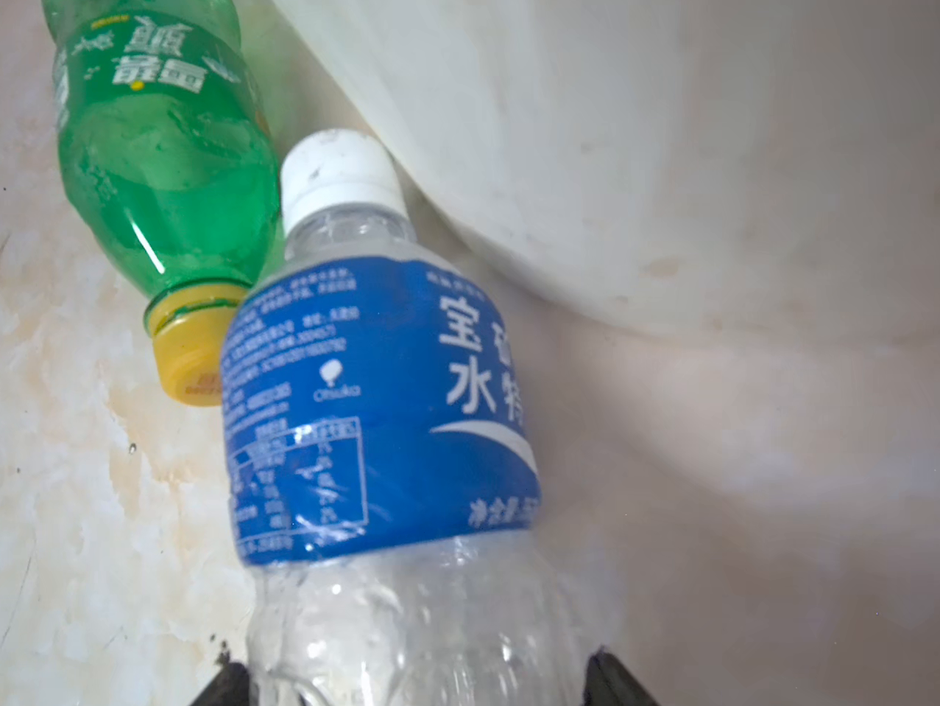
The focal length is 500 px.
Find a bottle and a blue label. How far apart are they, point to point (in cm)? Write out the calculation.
Bottle: at (167, 158), depth ≈ 12.7 cm
Blue label: at (373, 403), depth ≈ 7.7 cm
Gap across the image ≈ 8.2 cm
Depth gap = 12.7 − 7.7 = 5.0 cm
Distance = √(gap across the image² + depth gap²) = √(8.2² + 5.0²) = 9.6 cm
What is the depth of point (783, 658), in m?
0.101
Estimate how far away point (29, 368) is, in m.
0.216
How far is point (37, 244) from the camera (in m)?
0.231
